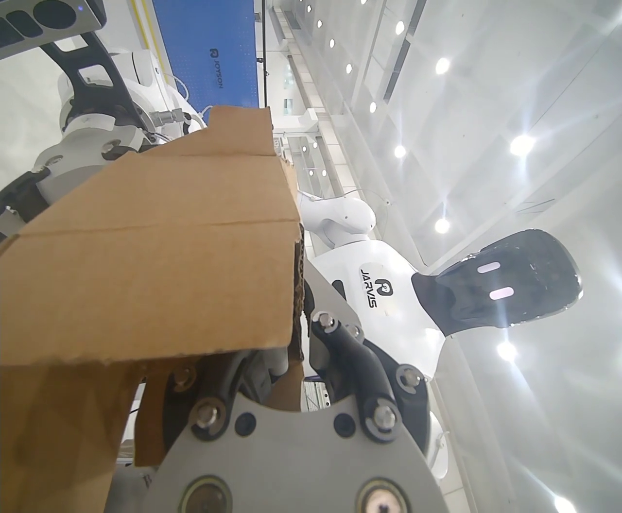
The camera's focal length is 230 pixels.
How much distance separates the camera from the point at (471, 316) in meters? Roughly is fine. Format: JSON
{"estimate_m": 0.4}
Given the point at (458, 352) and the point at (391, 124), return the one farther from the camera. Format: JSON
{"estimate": "point at (391, 124)"}
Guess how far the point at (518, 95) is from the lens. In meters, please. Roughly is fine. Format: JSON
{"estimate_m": 2.8}
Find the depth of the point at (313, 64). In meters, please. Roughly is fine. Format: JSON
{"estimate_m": 6.4}
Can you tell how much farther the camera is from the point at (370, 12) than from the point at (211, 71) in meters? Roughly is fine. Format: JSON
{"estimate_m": 1.9}
